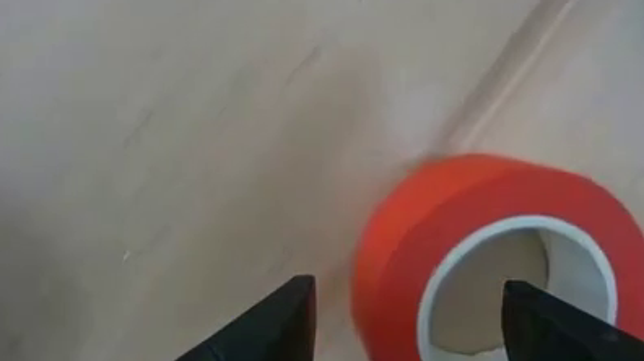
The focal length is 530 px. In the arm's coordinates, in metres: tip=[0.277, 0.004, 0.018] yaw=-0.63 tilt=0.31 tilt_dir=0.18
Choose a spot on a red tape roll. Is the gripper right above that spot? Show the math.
Red tape roll: at (472, 197)
Where the gripper would land: (398, 289)
Gap right in the image ≈ 0.017 m
Gap up in the image ≈ 0.020 m
Image right, in the arm's axes = (cos(yaw), sin(yaw)) = (cos(-0.63), sin(-0.63)) = (0.808, -0.589)
Image up, in the arm's axes = (-sin(yaw), cos(yaw)) = (0.589, 0.808)
Move = gap right × image right + gap up × image up = 0.017 × (0.808, -0.589) + 0.020 × (0.589, 0.808) = (0.026, 0.006) m
New position = tip + move = (0.277, 0.004) + (0.026, 0.006) = (0.303, 0.010) m
Length of the move = √(0.026² + 0.006²) = 0.027 m
Lined up (within 0.02 m)? 0.027 ≥ 0.02, so no
